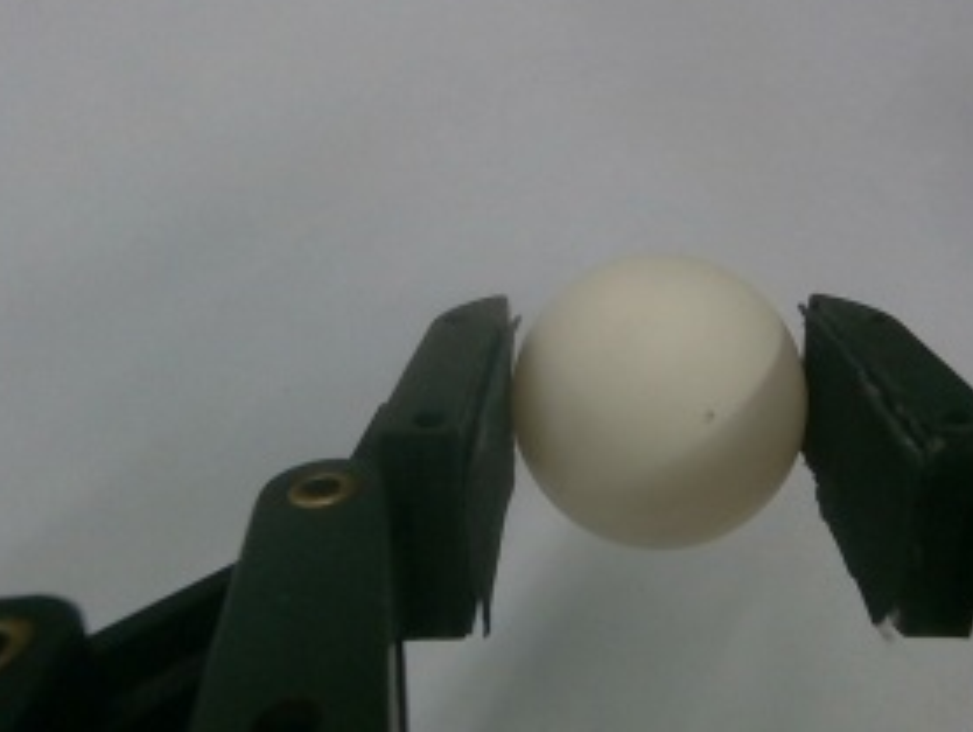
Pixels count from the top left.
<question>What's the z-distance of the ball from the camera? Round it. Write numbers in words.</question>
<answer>Eight centimetres</answer>
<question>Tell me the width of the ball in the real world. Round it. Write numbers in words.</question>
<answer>Three centimetres</answer>
